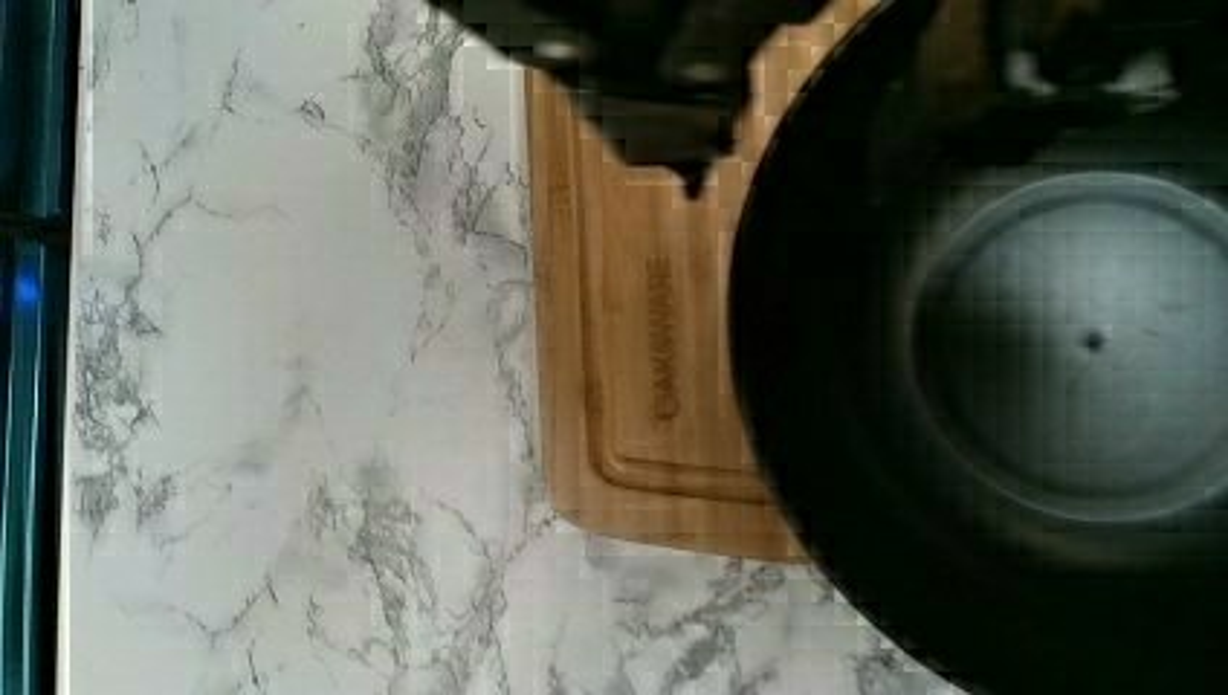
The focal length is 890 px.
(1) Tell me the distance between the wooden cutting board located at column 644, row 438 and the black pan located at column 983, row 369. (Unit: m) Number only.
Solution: 0.095
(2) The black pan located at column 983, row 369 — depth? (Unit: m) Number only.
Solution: 0.240
